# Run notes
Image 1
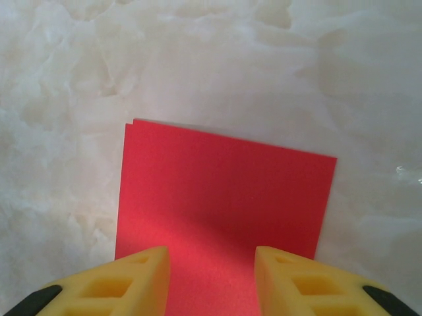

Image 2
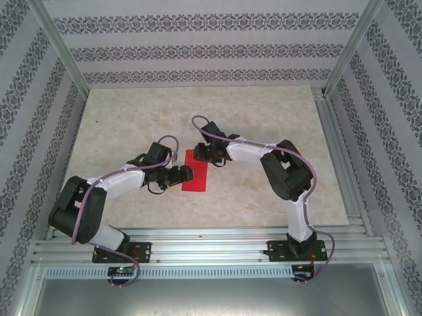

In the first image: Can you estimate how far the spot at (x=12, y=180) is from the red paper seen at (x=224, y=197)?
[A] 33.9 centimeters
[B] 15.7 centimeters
B
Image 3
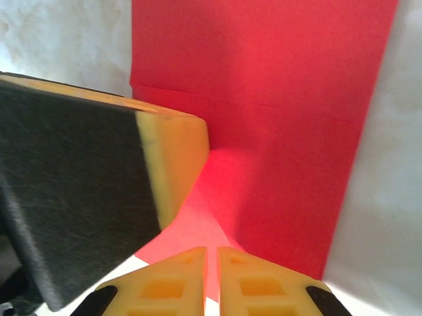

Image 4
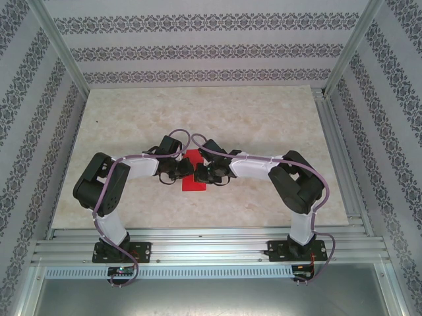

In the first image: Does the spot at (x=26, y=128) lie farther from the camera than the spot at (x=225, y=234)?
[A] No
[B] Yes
B
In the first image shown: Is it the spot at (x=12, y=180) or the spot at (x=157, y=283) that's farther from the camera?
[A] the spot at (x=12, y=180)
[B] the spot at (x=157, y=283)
A
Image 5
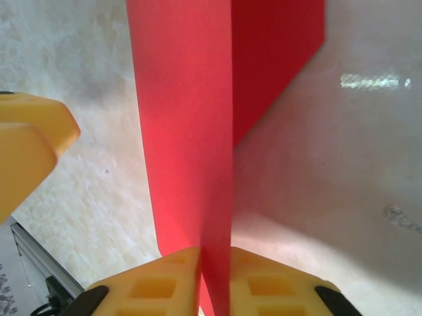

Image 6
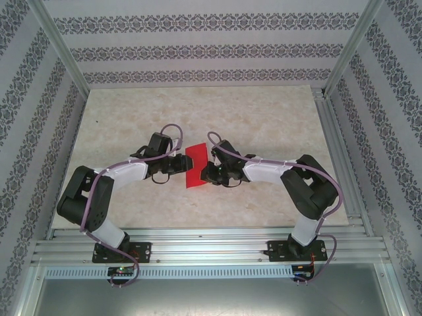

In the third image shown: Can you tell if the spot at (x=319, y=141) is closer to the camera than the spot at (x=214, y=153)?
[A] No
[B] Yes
B
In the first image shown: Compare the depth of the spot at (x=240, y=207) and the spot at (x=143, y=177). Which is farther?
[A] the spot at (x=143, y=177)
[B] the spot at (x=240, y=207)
A
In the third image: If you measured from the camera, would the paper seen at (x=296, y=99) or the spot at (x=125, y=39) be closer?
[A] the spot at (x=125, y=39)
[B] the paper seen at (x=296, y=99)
B
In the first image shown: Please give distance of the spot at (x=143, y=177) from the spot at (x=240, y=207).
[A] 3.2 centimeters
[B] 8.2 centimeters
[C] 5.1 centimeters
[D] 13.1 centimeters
C
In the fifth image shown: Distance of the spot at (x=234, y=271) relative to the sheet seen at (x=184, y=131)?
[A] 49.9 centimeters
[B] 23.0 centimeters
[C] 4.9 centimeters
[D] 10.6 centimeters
C
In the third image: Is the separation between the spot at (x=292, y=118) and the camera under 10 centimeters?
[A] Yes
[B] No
A
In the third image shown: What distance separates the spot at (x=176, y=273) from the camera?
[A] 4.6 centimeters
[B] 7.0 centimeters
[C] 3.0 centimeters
B
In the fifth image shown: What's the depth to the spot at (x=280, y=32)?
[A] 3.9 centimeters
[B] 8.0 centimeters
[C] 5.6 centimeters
B
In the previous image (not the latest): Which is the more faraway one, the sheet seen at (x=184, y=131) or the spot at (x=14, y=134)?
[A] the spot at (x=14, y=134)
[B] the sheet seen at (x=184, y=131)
B
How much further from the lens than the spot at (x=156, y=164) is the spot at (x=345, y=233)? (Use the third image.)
2.2 centimeters
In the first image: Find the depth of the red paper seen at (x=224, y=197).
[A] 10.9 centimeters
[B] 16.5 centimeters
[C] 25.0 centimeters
A
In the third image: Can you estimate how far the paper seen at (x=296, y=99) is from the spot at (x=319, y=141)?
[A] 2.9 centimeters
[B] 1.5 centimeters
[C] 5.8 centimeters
B
